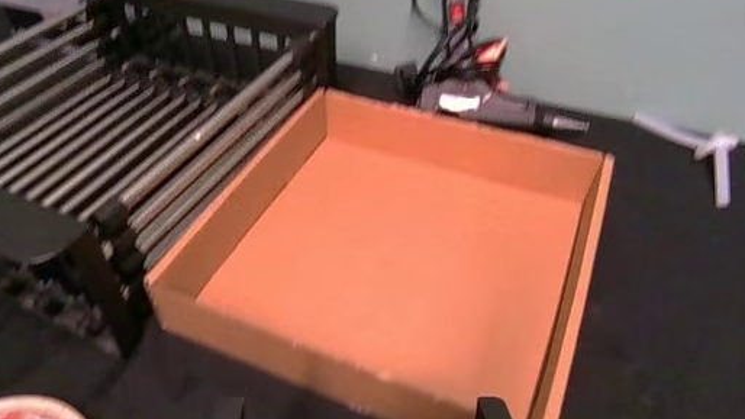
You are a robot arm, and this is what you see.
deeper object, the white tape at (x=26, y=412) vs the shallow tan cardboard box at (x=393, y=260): shallow tan cardboard box
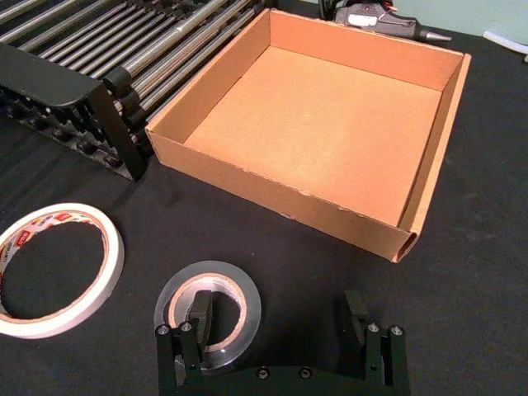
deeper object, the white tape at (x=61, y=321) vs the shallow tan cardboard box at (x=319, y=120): shallow tan cardboard box
